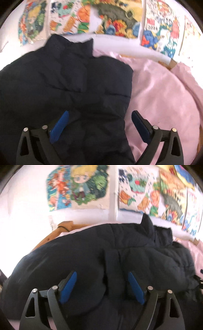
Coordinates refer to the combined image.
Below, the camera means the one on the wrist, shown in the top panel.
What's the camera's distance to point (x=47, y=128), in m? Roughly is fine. 0.06 m from the camera.
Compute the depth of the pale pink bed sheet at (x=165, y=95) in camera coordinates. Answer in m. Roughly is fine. It's roughly 0.15 m from the lens.
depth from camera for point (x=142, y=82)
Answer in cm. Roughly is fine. I'd estimate 20 cm.
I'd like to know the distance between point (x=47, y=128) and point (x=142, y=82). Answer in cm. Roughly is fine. roughly 23 cm
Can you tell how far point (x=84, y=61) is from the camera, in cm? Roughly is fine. That's 23 cm.
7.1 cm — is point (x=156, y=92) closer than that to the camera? no
